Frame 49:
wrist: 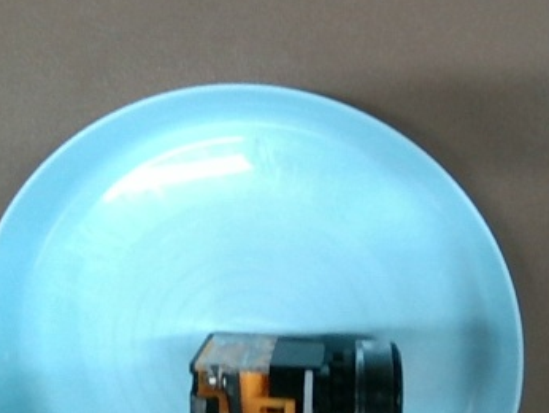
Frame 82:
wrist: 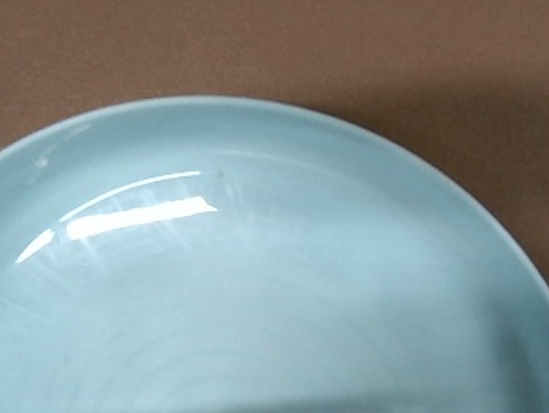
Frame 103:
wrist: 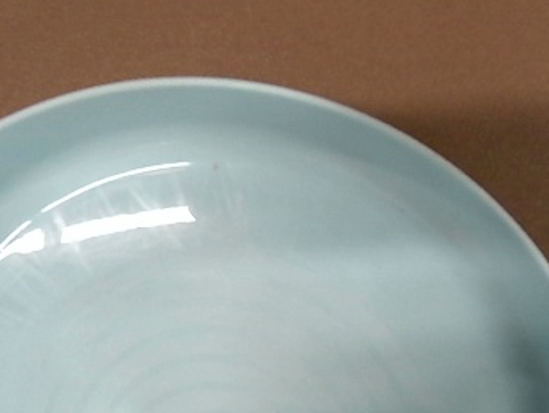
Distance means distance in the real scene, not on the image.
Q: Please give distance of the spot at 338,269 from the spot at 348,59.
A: 4.8 cm
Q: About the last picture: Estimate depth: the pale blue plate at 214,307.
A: 14.2 cm
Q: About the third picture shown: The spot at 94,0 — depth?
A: 15.1 cm
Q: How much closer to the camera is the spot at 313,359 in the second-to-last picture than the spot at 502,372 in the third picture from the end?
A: 4.5 cm
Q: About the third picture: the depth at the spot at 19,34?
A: 15.3 cm
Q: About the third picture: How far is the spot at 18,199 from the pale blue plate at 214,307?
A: 4.9 cm
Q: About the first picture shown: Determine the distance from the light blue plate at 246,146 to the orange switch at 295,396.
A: 8.1 cm
